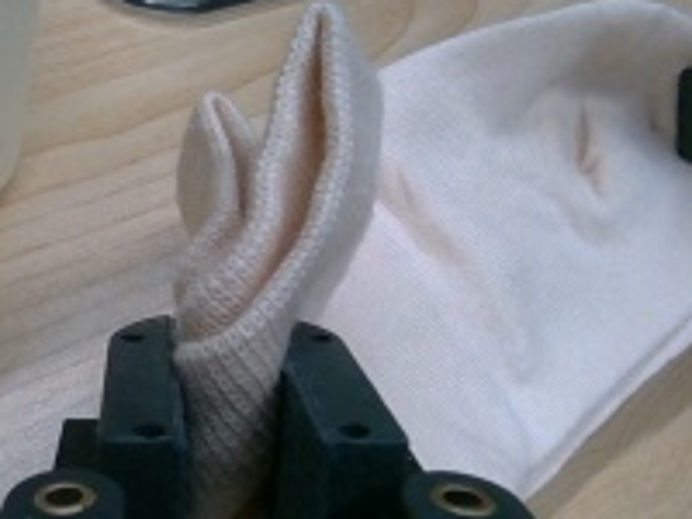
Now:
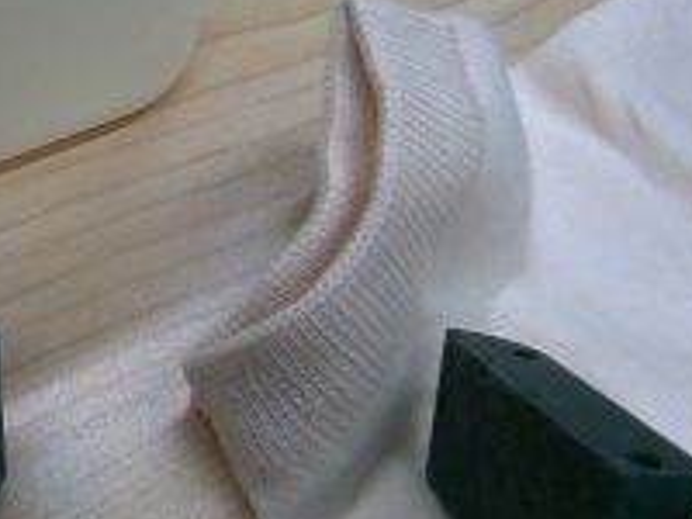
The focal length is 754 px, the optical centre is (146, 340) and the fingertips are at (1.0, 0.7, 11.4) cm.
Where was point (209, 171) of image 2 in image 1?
[32, 263]
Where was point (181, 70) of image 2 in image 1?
[8, 179]
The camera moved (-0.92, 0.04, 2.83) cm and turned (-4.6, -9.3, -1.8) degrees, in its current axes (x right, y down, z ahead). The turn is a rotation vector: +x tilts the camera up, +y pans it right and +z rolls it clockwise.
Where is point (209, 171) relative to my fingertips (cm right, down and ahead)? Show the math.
Match in image 1: (32, 263)
Lens distortion: small
Corrected for the turn = (32, 263) rotated by (4.6, 9.3, 1.8) degrees = (158, 201)
Disparity in x = 158 − 209 = -51 px
Pixels from centre = 158 − 146 = 12 px
Depth = (focal length × move right − pixels from centre × move ahead) ÷ disparity = (754 × (-0.92) − 12 × 2.83) ÷ (-51) = (-693.68 − 33.96) ÷ (-51) = -727.64 ÷ (-51) = 14.3 cm
Right of the camera = (x − centre x) × depth ÷ focal length = (209 − 146) × 14.3 ÷ 754 = 1.2 cm
Down from the camera = (y − centre y) × depth ÷ focal length = (171 − 340) × 14.3 ÷ 754 = -3.2 cm
From the fingertips = (right, down, depth) − fingertips = (1.2, -3.2, 14.3) − (1.0, 0.7, 11.4) = (0.2, -3.9, 2.9) cm
If I closed now, would that point be between the fingertips? no
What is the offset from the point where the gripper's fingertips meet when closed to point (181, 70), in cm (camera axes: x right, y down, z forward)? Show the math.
Match in image 1: (8, 179)
Lens distortion: small
Corrected for the turn = (8, 179) rotated by (4.6, 9.3, 1.8) degrees = (136, 115)
Disparity in x = 136 − 181 = -45 px
Pixels from centre = 136 − 146 = -10 px
Depth = (focal length × move right − pixels from centre × move ahead) ÷ disparity = (754 × (-0.92) − (-10) × 2.83) ÷ (-45) = (-693.68 − (-28.3)) ÷ (-45) = -665.38 ÷ (-45) = 14.8 cm
Right of the camera = (x − centre x) × depth ÷ focal length = (181 − 146) × 14.8 ÷ 754 = 0.7 cm
Down from the camera = (y − centre y) × depth ÷ focal length = (70 − 340) × 14.8 ÷ 754 = -5.3 cm
From the fingertips = (right, down, depth) − fingertips = (0.7, -5.3, 14.8) − (1.0, 0.7, 11.4) = (-0.3, -6.0, 3.4) cm
If I closed now, would that point be between the fingertips? no
